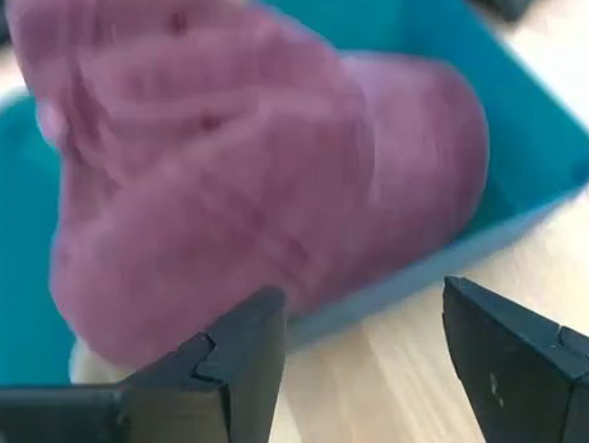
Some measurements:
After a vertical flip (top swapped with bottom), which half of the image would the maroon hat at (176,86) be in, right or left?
Left

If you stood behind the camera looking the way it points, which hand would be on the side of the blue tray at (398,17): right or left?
Right

